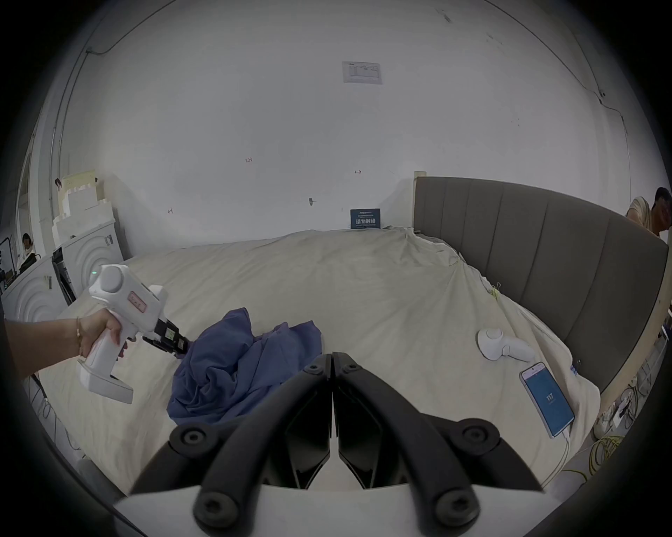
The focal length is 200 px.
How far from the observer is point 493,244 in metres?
0.44

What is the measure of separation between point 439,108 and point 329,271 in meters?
1.20

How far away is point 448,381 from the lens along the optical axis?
0.25m

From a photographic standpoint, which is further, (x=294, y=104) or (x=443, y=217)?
(x=294, y=104)

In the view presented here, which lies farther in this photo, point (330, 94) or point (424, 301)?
point (330, 94)

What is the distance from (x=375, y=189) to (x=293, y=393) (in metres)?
1.13

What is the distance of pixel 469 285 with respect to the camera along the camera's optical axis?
0.45 m

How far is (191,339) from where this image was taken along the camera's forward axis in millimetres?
349

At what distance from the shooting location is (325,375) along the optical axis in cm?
8.1

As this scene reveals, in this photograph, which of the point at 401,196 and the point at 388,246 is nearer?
the point at 388,246

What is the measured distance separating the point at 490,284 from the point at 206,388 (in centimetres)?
62.7

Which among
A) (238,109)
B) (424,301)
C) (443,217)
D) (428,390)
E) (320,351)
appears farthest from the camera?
(238,109)

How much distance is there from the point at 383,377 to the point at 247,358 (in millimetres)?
212

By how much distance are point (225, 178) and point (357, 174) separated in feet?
2.48

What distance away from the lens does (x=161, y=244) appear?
1.06m

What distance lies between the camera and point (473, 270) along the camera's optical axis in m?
0.48

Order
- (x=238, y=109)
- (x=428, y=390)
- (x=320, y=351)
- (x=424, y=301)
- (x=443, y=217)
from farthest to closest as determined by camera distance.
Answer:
1. (x=238, y=109)
2. (x=443, y=217)
3. (x=424, y=301)
4. (x=320, y=351)
5. (x=428, y=390)

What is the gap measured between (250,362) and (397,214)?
109.3 cm

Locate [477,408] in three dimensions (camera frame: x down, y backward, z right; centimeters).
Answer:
(20.6, -19.6, 20.8)

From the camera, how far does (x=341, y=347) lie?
0.34 meters

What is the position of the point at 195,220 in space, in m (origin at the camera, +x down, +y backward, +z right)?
(-0.310, -1.028, -0.891)

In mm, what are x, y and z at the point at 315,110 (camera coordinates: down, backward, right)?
(-853, -843, -111)

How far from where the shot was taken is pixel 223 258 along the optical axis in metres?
0.78
